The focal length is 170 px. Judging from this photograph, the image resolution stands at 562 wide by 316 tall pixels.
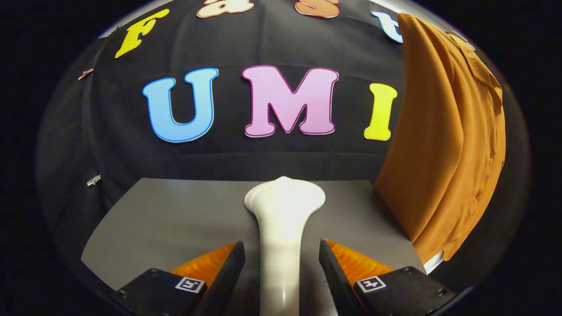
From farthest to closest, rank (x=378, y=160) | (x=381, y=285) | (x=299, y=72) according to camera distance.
(x=378, y=160) > (x=299, y=72) > (x=381, y=285)

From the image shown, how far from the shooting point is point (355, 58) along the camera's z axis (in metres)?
0.532

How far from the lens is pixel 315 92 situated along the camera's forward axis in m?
0.587

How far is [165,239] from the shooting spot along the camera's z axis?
0.168m

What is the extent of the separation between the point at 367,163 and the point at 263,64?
67.9 cm

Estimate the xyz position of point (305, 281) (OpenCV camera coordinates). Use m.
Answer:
(0.025, 0.144, 0.128)

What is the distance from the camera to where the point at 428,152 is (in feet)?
0.463

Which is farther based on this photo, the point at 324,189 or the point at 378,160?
the point at 378,160

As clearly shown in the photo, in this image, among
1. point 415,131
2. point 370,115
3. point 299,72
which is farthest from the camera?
point 370,115

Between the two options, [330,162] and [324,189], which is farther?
[330,162]

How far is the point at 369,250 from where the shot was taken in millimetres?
158

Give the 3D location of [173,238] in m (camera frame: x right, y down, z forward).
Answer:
(-0.149, 0.122, 0.173)

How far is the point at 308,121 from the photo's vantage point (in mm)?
638

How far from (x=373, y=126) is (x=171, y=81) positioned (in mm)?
843

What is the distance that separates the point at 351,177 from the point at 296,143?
13.81 inches

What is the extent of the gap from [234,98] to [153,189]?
1.476 ft

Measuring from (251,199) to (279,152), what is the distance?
473 millimetres

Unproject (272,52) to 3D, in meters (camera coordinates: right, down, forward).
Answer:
(-0.035, -0.455, 0.520)

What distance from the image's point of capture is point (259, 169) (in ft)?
2.343

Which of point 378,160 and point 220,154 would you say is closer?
point 220,154

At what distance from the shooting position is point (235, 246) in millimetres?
123

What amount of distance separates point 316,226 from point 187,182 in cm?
26.4

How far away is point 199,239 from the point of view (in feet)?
0.589
